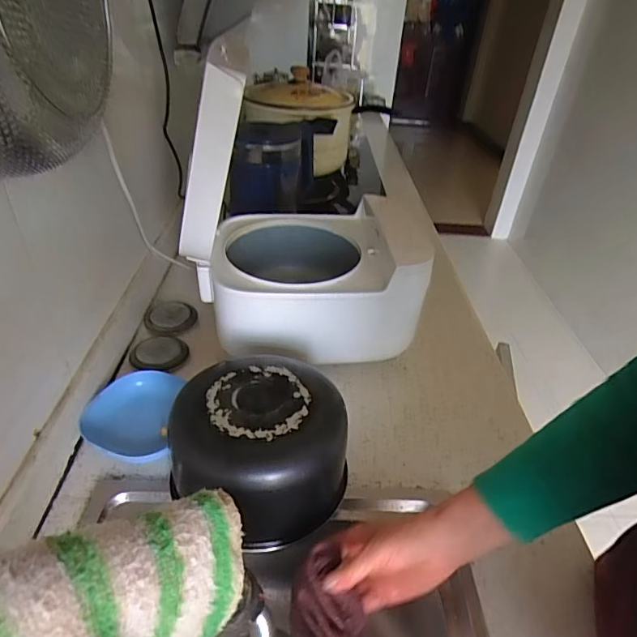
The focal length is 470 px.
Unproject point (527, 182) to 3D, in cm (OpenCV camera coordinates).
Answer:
(113.2, -73.4, 251.8)

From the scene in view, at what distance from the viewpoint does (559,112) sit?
2.27 m

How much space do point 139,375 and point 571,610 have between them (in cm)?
54.6

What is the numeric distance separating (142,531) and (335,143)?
1071 mm

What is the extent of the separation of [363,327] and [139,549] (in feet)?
1.68

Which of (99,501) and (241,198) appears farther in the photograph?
(241,198)

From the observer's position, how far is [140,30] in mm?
763

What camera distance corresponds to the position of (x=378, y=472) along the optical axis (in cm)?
55.0

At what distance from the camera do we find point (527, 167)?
8.020ft

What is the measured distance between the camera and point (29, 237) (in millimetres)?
638

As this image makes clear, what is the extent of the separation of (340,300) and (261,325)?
0.359ft

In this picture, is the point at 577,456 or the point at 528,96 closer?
the point at 577,456

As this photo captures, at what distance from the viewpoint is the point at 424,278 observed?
607 millimetres

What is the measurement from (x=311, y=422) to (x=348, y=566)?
13.1 cm

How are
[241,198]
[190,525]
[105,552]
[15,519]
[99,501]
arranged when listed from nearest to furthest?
[105,552], [190,525], [15,519], [99,501], [241,198]

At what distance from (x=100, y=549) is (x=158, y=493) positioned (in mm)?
409

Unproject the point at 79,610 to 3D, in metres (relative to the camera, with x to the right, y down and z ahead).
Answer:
(-0.062, 0.075, 0.120)

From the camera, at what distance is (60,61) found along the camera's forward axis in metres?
0.27

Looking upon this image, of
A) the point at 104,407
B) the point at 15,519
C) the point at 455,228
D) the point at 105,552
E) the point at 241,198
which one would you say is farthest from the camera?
the point at 455,228

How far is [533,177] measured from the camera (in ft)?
8.18

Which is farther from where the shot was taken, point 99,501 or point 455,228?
point 455,228

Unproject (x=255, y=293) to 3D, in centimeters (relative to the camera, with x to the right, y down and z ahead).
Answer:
(-7.8, -3.1, 57.5)

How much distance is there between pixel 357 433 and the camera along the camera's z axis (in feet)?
1.96
